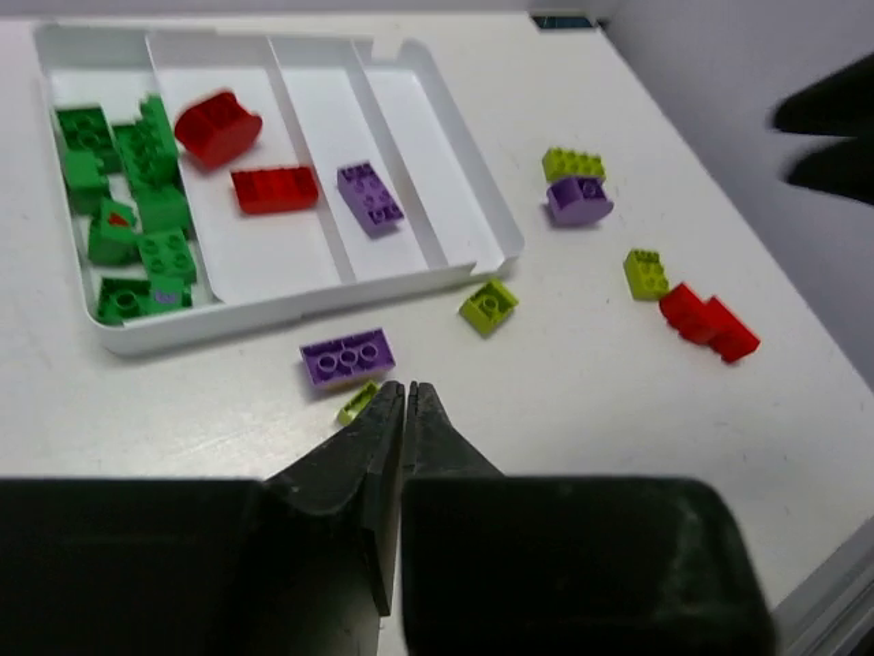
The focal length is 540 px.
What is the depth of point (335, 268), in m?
0.435
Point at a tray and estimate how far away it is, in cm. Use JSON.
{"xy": [337, 105], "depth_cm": 51.4}
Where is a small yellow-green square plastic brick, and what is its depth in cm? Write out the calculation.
Position in the image: (645, 272)
Edges: (638, 249), (653, 299)
Size in pixels = √((653 - 638)² + (299 - 249)²) = 52 px
True size ≈ 5.2 cm
Distance from the camera = focal length · true size / size in pixels = 540 · 5.2 / 52 = 54.0 cm
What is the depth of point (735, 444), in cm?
49.4
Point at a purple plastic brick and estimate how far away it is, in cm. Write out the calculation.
Position in the image: (359, 356)
Edges: (307, 369), (390, 350)
Size in pixels = √((390 - 307)² + (369 - 350)²) = 85 px
True size ≈ 6.2 cm
Distance from the camera = focal length · true size / size in pixels = 540 · 6.2 / 85 = 39.4 cm
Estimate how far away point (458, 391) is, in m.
0.427
